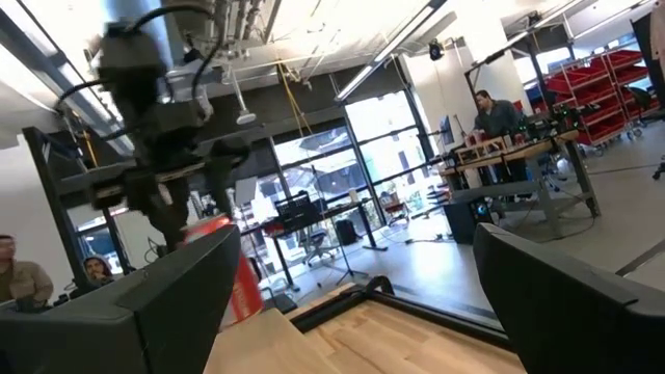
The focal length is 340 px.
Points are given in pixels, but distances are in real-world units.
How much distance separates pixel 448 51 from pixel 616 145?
2.762 m

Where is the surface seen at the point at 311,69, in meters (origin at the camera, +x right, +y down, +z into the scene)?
(-0.282, -1.676, 4.817)

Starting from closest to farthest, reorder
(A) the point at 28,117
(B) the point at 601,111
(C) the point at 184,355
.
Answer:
(C) the point at 184,355 < (A) the point at 28,117 < (B) the point at 601,111

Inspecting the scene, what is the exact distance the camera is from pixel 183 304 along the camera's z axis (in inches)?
2.93

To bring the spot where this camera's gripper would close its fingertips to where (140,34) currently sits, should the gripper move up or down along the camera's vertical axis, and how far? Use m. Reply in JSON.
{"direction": "up", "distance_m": 0.180}

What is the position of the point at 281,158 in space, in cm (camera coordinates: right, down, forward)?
(-71.4, -41.2, 486.6)

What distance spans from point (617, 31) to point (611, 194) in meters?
2.411

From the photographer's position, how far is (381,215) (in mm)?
4979

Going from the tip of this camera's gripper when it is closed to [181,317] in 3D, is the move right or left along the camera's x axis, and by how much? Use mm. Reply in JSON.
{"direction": "left", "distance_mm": 43}

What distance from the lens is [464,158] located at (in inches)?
143.51

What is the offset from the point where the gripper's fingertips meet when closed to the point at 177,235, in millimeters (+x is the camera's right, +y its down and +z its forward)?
(-174, 32, 250)

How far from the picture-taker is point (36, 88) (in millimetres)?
3071

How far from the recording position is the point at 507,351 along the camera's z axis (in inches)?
17.81

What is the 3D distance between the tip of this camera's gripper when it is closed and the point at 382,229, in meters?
4.948

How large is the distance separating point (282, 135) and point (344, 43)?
1515 mm

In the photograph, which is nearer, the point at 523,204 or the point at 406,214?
the point at 523,204

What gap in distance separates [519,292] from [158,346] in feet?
0.274

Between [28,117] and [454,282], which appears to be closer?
[454,282]

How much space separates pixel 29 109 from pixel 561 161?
17.391 ft

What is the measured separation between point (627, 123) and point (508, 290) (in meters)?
5.741

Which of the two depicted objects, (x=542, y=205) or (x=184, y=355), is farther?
(x=542, y=205)

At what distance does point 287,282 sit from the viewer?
13.194 feet

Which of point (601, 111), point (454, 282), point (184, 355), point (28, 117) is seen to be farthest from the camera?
point (601, 111)

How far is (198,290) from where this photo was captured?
3.18 inches

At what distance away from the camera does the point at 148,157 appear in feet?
1.209

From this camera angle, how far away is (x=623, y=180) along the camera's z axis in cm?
385.3

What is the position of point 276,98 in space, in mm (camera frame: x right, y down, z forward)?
(-789, -1297, 4952)
